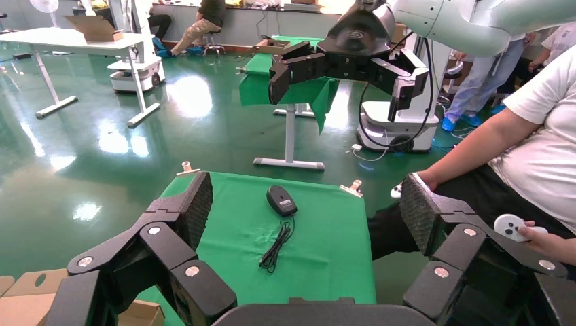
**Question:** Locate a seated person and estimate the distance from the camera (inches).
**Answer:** (536, 156), 23.3 inches

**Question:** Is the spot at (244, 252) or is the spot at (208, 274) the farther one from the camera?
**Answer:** The spot at (244, 252).

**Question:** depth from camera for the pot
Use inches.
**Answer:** I don't see any pot in this image.

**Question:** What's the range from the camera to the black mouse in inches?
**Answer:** 32.7 inches.

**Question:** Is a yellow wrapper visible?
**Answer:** No.

